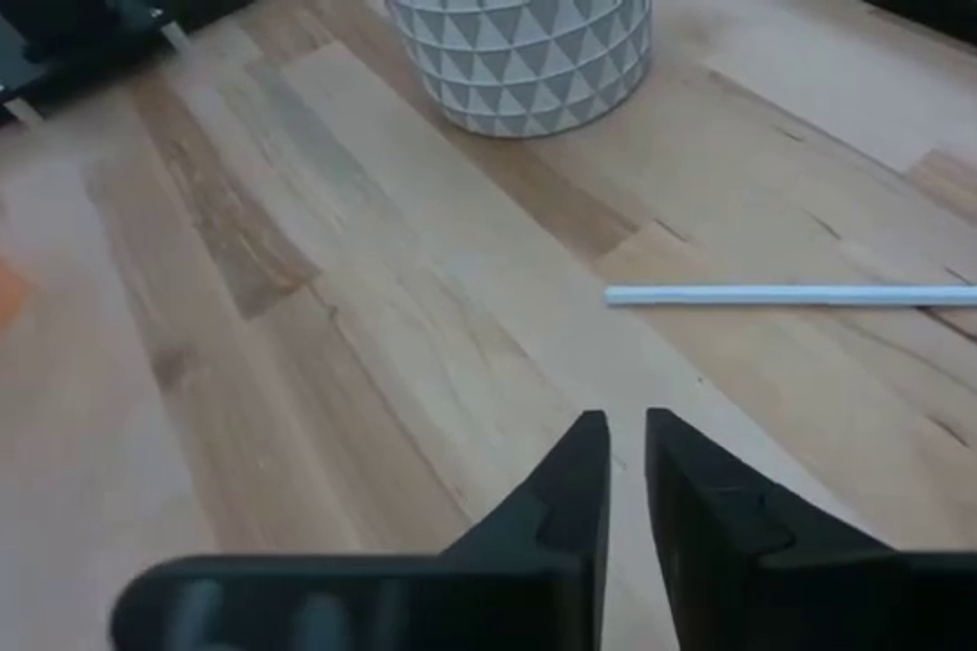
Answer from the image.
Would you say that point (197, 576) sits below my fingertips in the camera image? Yes.
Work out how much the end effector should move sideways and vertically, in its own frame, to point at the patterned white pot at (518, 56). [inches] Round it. Shift 1 inch to the left and 3 inches up.
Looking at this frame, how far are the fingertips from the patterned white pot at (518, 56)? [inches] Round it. I estimate 8 inches.
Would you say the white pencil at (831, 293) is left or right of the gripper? right
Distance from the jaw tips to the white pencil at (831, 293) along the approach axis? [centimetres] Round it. It's 12 centimetres.
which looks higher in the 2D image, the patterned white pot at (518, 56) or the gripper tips The patterned white pot at (518, 56) is higher in the 2D image.
